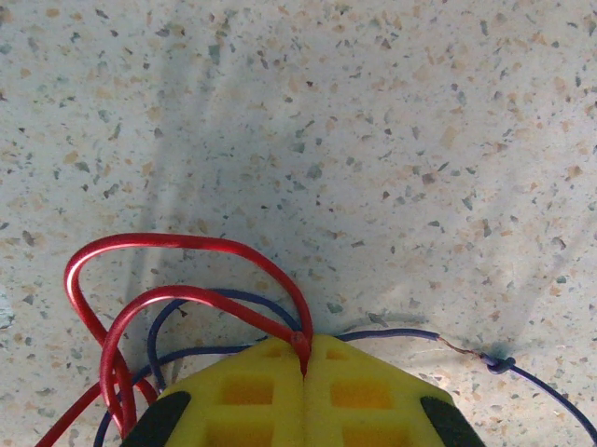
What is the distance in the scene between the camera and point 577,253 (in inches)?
3.90

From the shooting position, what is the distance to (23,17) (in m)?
0.079

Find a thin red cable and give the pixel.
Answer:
(187,243)

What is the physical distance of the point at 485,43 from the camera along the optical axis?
8.9 centimetres

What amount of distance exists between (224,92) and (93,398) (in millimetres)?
82

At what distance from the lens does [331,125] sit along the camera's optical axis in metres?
0.088

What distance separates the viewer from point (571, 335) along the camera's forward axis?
0.102 meters

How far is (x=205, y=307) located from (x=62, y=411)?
0.045m

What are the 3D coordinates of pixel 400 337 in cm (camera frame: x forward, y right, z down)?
(9.7, 2.7, 3.1)

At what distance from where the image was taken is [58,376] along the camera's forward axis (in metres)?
0.089

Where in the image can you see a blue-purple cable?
(401, 333)

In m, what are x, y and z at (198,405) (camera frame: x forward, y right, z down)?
(0.060, -0.017, 0.031)

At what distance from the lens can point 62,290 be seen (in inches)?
3.42

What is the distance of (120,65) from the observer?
8.2 centimetres

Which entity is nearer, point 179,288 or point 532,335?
point 179,288

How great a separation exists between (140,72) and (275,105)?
32 mm

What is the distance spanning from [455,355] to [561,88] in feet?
0.248
